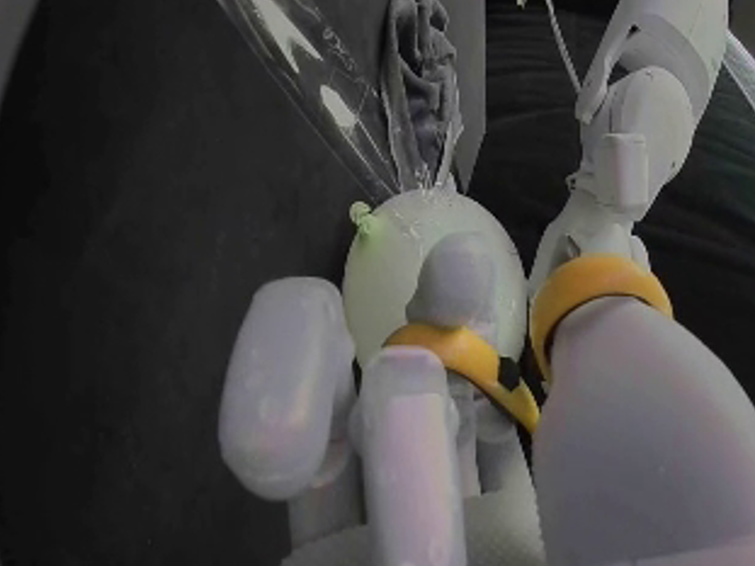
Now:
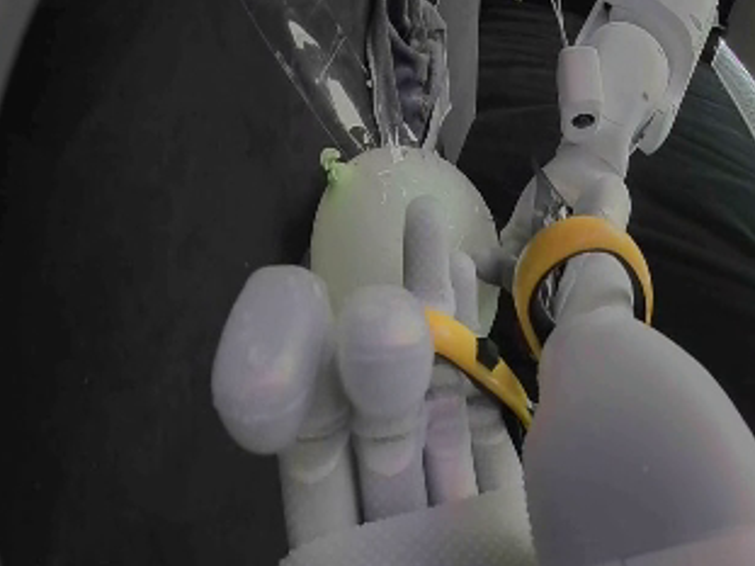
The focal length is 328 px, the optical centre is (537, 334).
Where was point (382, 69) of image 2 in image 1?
[396, 106]
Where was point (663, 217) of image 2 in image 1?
[677, 213]
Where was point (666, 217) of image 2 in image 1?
[679, 213]
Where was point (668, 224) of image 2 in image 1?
[682, 221]
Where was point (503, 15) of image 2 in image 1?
[506, 21]
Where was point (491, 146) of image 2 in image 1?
[502, 157]
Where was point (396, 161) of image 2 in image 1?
[421, 204]
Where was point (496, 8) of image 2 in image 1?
[498, 14]
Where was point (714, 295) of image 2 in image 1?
[731, 291]
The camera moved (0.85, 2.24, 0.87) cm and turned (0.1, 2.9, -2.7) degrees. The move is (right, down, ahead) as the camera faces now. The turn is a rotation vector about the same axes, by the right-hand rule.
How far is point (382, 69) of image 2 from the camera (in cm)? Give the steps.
Same point in image 1: (396, 106)
Lens distortion: too large to triangulate
Depth by eye: about 25.9 cm
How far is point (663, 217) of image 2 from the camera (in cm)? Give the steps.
Same point in image 1: (677, 213)
Lens distortion: too large to triangulate
Depth by eye: about 120.3 cm
